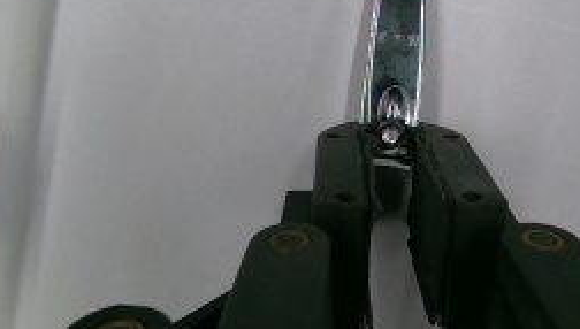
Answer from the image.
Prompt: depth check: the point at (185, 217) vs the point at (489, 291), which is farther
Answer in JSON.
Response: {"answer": "point at (185, 217)"}

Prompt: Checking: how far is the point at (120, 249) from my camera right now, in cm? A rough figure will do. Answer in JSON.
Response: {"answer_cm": 12}

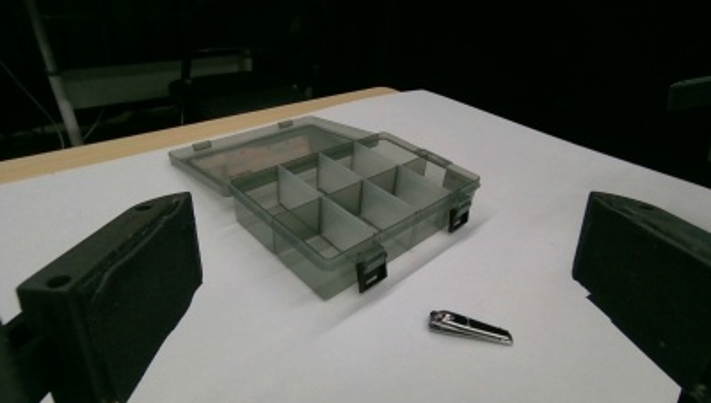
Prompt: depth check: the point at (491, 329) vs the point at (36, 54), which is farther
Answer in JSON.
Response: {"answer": "point at (36, 54)"}

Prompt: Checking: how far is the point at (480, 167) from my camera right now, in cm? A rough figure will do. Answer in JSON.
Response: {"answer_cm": 48}

